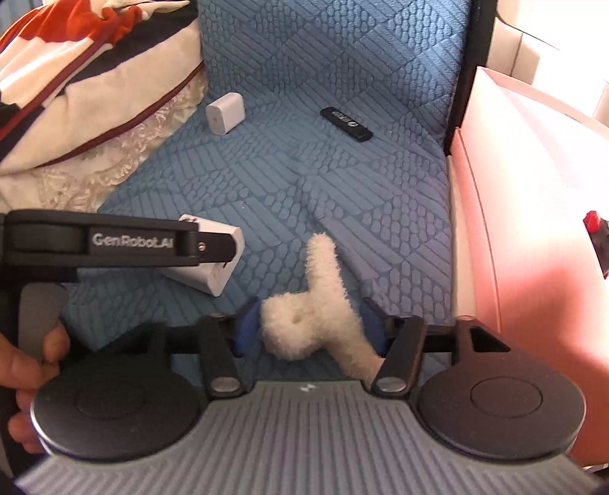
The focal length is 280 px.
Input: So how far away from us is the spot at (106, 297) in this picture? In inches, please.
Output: 7.6 inches.
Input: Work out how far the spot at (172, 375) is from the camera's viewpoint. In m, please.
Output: 0.055 metres.
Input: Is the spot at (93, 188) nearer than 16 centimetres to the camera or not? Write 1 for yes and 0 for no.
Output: 0
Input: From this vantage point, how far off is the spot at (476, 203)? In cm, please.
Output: 25.4 centimetres.
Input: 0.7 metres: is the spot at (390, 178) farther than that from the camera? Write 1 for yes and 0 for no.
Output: 0
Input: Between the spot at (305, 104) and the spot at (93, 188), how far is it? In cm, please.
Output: 29.7 centimetres.
